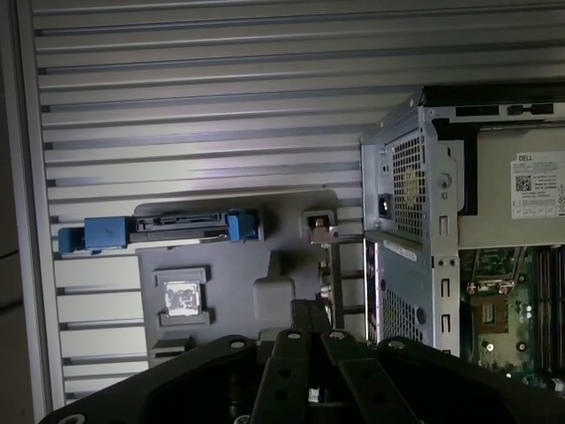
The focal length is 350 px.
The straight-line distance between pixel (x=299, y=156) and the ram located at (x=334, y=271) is 5.3 inches.
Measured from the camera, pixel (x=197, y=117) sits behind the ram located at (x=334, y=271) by 2.8 inches.
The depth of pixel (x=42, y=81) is 14.5 inches.
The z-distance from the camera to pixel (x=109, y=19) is 14.4 inches.
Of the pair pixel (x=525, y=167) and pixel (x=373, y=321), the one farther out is pixel (x=373, y=321).
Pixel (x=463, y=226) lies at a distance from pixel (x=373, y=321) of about 6.2 inches.
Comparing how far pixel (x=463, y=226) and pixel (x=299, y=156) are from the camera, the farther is pixel (x=299, y=156).
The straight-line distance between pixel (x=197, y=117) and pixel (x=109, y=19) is 5.4 inches.
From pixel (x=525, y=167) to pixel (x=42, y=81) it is 17.8 inches.
